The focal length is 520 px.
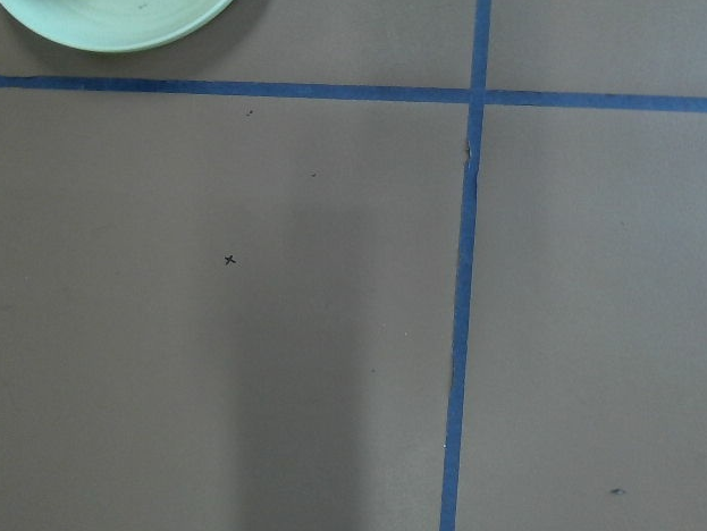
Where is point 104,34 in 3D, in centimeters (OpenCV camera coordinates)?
(-17.8, -16.5, 37.4)

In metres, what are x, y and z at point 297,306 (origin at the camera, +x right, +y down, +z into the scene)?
(-0.040, 0.030, 0.374)

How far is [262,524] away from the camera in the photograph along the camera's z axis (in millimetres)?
372

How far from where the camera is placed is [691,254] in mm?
350

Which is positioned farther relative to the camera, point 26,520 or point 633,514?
point 26,520

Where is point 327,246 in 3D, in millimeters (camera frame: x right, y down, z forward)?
(-19, -13, 373)

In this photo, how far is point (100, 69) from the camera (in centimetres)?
39.0

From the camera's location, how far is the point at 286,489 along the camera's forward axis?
37.1cm

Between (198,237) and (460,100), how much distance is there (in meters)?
0.21

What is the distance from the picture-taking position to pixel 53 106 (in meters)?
0.39

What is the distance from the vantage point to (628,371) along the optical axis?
352 millimetres

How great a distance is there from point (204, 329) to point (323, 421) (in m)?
0.11

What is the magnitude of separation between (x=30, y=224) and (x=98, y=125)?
0.09 m

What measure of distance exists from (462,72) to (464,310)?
166mm

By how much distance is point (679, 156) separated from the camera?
352mm

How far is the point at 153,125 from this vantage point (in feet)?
1.26

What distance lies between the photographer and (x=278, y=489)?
372 mm

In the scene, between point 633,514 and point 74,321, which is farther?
point 74,321

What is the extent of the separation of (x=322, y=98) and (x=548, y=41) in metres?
0.16

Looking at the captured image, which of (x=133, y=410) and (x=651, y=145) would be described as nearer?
(x=651, y=145)

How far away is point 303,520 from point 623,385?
0.783 ft
